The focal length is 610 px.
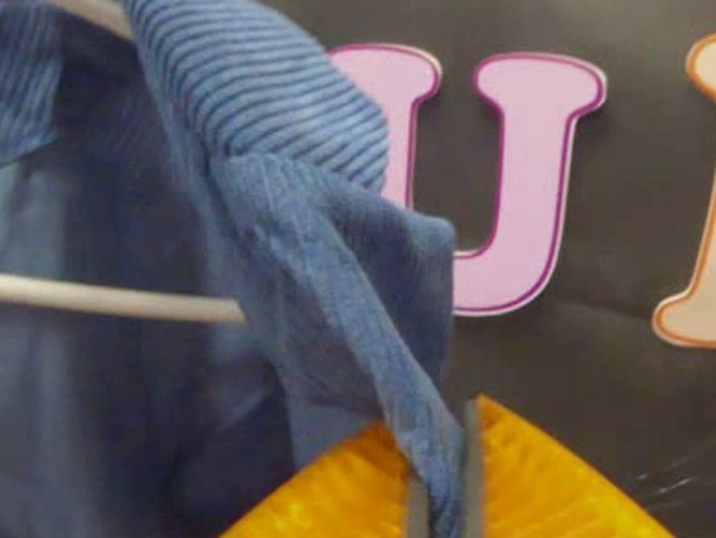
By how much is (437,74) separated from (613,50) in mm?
168

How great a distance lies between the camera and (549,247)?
1.625ft

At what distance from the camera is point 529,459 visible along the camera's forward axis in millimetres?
114

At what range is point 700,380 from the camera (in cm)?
45.0

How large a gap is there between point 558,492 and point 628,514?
0.58 inches

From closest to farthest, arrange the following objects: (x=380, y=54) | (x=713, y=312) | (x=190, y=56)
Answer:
(x=190, y=56), (x=713, y=312), (x=380, y=54)

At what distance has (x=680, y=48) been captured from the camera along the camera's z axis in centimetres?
39.4

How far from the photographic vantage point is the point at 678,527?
1.596 ft

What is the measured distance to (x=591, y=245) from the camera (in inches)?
18.73

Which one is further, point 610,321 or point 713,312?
point 610,321

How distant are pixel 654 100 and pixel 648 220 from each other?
0.114 m

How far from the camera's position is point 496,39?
479mm

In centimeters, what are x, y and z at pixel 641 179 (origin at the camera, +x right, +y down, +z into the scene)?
(23.3, -7.8, 43.8)

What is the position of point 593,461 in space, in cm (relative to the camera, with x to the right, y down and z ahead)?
(21.9, 22.4, 51.8)

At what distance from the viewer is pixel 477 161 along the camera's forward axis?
1.692 ft

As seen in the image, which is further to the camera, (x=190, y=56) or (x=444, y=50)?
(x=444, y=50)

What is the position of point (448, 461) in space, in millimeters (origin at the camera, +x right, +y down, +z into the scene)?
(17, 45, 113)

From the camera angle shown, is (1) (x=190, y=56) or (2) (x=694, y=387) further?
(2) (x=694, y=387)

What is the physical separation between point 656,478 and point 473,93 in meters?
0.459

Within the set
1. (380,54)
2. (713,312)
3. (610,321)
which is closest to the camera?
(713,312)

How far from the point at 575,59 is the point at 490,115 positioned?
0.316 feet

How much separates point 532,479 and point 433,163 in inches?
18.30

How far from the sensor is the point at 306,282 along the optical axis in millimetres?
113
